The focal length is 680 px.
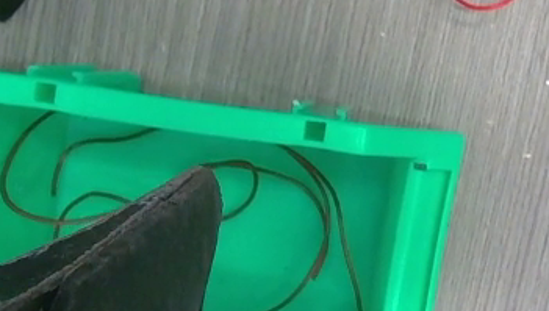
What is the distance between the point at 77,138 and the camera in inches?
12.58

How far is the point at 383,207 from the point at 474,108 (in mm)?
60

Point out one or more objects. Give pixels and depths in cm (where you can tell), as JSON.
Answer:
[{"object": "dark brown cable", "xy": [326, 235]}, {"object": "green tray", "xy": [430, 194], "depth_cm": 26.4}]

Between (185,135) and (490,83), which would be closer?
(490,83)

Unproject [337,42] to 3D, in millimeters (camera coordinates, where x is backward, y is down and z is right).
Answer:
(-300, -50, 28)

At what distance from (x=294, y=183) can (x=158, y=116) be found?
0.293ft

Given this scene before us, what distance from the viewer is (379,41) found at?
0.297 metres

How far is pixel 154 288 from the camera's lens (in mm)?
118

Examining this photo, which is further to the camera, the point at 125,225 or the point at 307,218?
the point at 307,218

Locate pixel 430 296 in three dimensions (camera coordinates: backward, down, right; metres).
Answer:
(-0.275, 0.058, 0.064)

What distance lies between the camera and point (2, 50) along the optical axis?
12.76 inches

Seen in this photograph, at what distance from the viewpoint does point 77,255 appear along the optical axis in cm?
10.5

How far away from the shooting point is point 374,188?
0.303 meters

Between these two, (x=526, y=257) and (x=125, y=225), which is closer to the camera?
(x=125, y=225)

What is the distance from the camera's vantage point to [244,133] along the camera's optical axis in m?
0.233

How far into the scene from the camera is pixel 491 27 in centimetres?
28.8

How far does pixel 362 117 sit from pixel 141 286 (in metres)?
0.201

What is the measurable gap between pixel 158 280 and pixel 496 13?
219 mm
